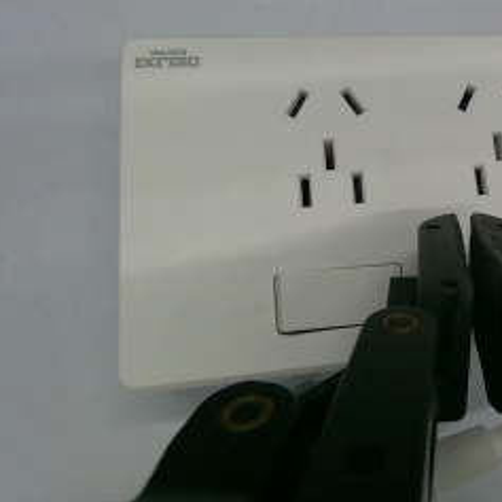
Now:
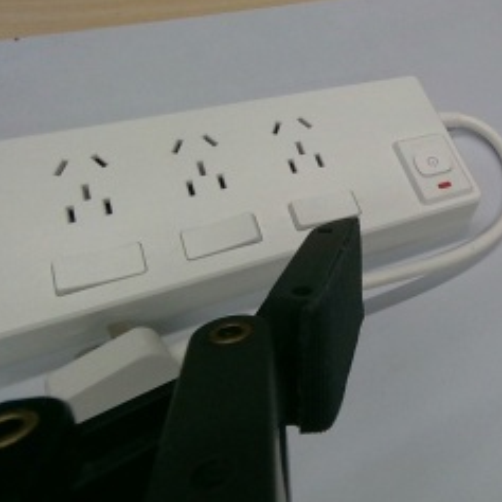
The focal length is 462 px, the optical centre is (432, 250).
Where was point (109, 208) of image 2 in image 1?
[359, 191]
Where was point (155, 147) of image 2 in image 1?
[435, 93]
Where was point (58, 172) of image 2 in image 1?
[292, 111]
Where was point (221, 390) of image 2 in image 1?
on the gripper
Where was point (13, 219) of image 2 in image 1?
[227, 183]
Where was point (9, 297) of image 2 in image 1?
[214, 321]
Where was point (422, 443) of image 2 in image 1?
out of view
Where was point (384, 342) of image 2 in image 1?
out of view
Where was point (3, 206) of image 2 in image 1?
[215, 157]
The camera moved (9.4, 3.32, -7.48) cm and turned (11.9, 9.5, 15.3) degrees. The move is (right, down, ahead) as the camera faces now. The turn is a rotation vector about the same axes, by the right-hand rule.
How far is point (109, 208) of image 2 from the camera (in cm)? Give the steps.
Match in image 1: (359, 191)
Lens distortion: small
Corrected for the turn = (359, 191) rotated by (-11.9, -9.5, -15.3) degrees = (278, 319)
Shift in x = 278 - 109 = 169 px
Pixels from centre = 278 - 432 = -154 px
Depth = (focal length * move right - pixels from centre * move ahead) / shift = (462 * 9.4 - (-154) * (-7.48)) / 169 = (4342.8 - 1151.92) / 169 = 3190.88 / 169 = 18.9 cm
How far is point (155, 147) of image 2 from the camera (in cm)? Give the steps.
Match in image 1: (435, 93)
Lens distortion: small
Corrected for the turn = (435, 93) rotated by (-11.9, -9.5, -15.3) degrees = (332, 206)
Shift in x = 332 - 155 = 177 px
Pixels from centre = 332 - 432 = -100 px
Depth = (focal length * move right - pixels from centre * move ahead) / shift = (462 * 9.4 - (-100) * (-7.48)) / 177 = (4342.8 - 748) / 177 = 3594.8 / 177 = 20.3 cm
